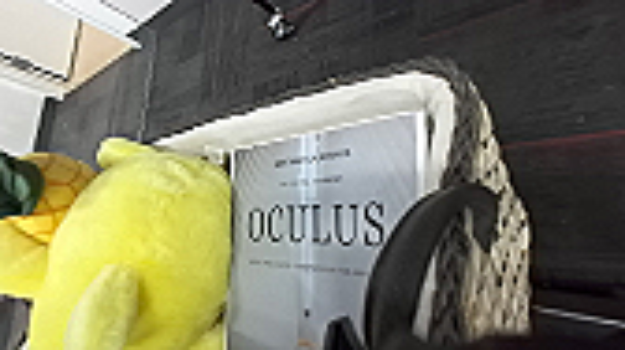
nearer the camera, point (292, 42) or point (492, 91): point (492, 91)
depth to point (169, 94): 1.74 meters
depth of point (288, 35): 1.22 meters
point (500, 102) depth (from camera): 0.74 meters
